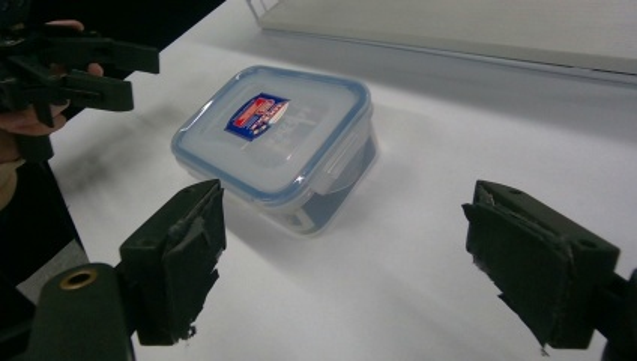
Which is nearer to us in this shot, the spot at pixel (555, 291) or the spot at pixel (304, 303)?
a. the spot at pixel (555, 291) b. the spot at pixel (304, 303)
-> a
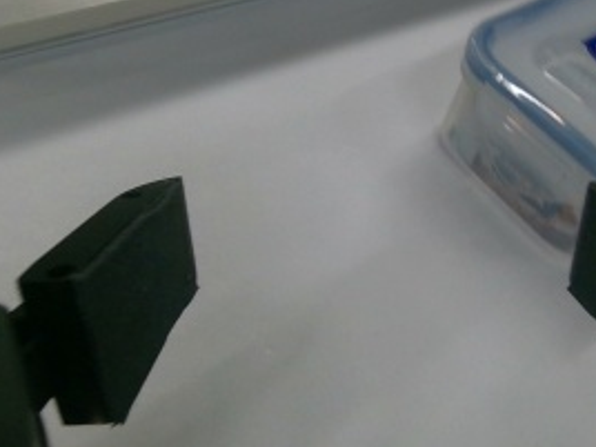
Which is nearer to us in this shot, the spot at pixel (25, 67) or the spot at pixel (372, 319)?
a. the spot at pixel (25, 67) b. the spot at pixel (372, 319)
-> b
